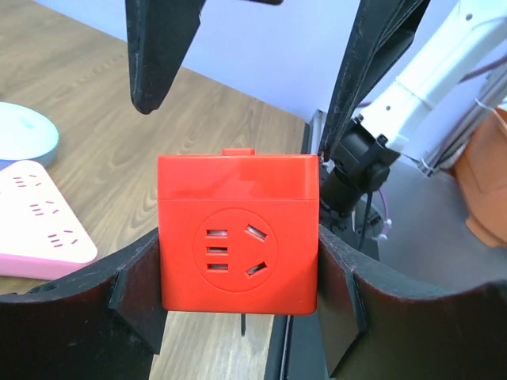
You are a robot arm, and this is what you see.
A crop window starts centred on the image; to bring it closer to the pink power strip, should it slide right or left? left
Using a camera frame where z increases straight out from the lens, is the z value of the red socket cube at column 238, row 229 larger than that of the pink power strip? no
If someone blew on the pink power strip from the side facing the middle of the photo, which way would it drift in the image, right or left? left
